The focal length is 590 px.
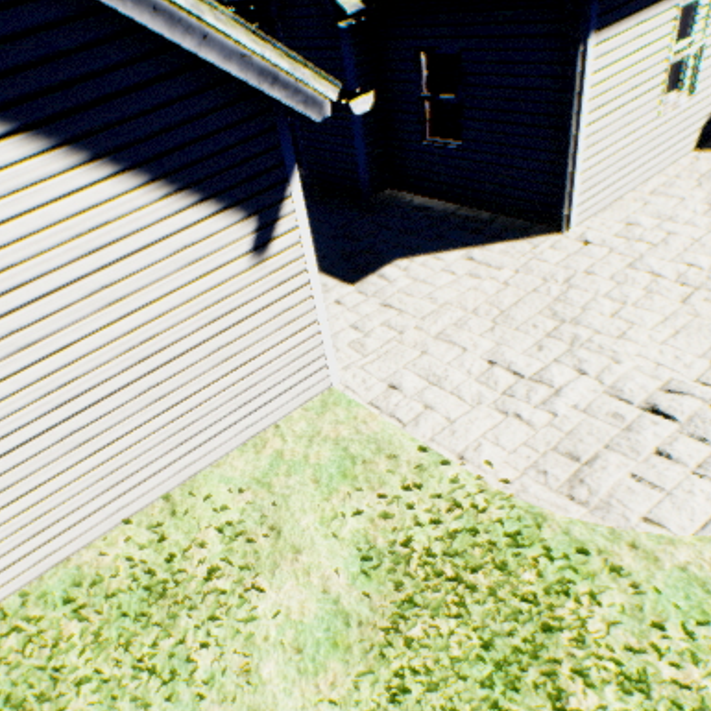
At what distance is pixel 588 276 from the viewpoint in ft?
29.2

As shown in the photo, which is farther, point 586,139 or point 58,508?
point 586,139

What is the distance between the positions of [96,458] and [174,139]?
3142 millimetres

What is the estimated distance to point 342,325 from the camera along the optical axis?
28.9 feet

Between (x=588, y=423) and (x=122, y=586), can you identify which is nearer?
(x=122, y=586)

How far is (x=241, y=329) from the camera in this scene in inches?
251

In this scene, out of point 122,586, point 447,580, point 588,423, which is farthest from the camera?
point 588,423

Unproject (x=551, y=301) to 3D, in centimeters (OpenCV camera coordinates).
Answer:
(261, -67, 851)

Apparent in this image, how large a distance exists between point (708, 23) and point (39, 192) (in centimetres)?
1037

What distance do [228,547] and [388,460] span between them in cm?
197

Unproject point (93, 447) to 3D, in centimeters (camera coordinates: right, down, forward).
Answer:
(-266, 94, 565)

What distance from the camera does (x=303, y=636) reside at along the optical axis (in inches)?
192

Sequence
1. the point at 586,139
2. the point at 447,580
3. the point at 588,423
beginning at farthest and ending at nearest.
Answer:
the point at 586,139 → the point at 588,423 → the point at 447,580

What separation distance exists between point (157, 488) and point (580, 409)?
15.6ft

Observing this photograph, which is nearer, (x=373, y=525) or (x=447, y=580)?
(x=447, y=580)

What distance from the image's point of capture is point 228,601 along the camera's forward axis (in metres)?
5.25

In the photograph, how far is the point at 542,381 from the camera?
7.19 m

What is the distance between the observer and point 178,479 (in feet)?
21.4

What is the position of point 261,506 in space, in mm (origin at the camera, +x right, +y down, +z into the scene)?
(-1026, 1646, 6151)

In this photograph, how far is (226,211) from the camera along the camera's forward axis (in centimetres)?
579

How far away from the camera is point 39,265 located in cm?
477

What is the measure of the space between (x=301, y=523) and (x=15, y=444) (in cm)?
286

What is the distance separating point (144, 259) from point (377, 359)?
11.7 ft
